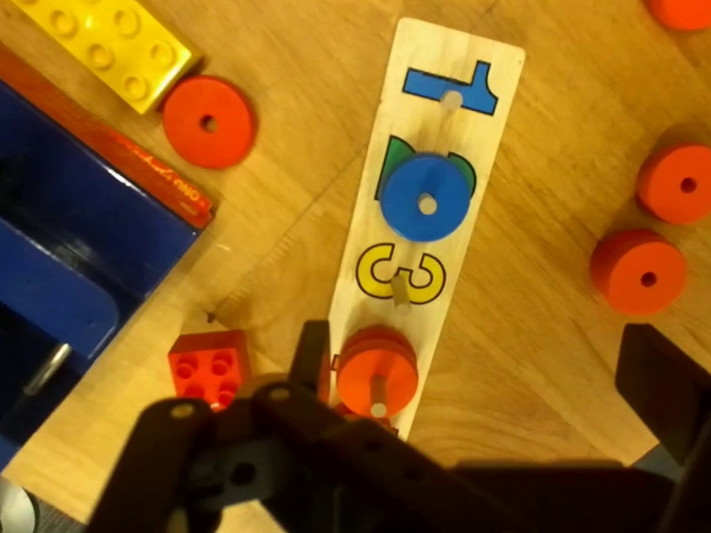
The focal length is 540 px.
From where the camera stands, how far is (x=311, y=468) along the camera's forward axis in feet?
0.314

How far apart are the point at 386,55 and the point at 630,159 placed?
0.119 metres

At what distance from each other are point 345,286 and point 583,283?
0.116 m

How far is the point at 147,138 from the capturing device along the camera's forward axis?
0.237 meters

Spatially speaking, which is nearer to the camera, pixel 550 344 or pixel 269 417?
pixel 269 417

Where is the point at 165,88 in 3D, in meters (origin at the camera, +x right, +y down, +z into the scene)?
(-0.073, -0.069, 0.213)

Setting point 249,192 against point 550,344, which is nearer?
point 249,192

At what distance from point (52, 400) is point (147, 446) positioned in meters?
0.143

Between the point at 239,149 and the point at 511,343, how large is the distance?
16.0 cm

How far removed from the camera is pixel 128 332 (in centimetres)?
26.7

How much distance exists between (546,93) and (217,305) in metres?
0.178

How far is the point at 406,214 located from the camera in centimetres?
22.5

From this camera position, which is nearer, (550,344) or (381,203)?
(381,203)

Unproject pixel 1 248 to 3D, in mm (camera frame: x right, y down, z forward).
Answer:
(-106, -5, 168)

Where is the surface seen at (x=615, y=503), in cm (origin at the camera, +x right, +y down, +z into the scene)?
(4.2, 3.8, 8.6)

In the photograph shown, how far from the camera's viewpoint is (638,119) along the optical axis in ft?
0.773

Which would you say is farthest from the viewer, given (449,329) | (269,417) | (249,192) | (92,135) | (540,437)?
(540,437)

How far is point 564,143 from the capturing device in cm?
23.9

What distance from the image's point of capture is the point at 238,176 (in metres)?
0.242

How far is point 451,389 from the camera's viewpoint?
28.0 cm

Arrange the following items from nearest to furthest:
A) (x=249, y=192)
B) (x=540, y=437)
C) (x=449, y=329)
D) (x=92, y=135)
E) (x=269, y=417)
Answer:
(x=269, y=417) → (x=92, y=135) → (x=249, y=192) → (x=449, y=329) → (x=540, y=437)

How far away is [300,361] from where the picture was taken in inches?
5.18

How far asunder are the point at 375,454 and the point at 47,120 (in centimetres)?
18.3
